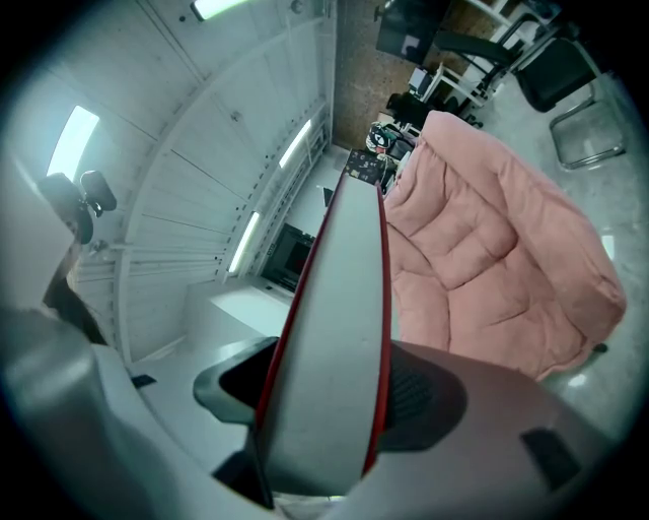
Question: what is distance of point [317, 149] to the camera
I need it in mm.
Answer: 3906 millimetres, roughly.

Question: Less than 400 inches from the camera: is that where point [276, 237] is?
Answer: Yep.

